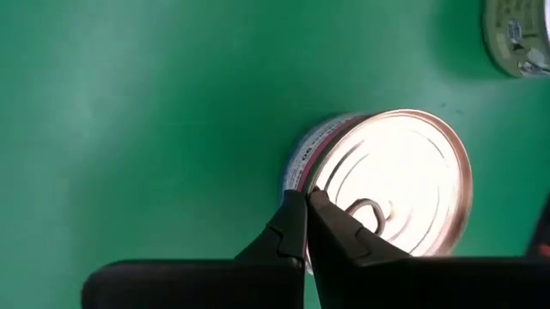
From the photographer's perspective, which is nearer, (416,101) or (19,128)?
(19,128)

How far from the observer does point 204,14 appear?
102 mm

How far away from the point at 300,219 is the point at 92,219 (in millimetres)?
87

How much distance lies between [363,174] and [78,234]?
12.2cm

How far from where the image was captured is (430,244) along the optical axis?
14.0 centimetres

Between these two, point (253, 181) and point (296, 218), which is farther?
point (253, 181)

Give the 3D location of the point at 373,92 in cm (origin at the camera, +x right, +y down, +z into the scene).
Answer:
(4.5, -3.1, 13.1)

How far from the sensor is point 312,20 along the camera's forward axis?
0.114 m

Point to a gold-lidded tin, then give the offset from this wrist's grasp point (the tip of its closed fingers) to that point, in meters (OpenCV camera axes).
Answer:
(391, 181), offset (0.044, -0.008, 0.021)

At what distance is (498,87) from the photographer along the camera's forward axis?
0.499 ft

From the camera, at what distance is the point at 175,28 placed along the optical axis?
0.101 m

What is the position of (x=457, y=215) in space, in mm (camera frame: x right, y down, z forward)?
(93, 30, 142)

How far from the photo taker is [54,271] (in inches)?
4.41

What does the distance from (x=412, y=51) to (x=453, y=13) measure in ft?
0.092

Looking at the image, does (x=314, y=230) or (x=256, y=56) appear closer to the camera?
(x=314, y=230)

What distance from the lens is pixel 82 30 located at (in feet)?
0.307

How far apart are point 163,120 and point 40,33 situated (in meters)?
0.046

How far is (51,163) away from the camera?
10.1 centimetres
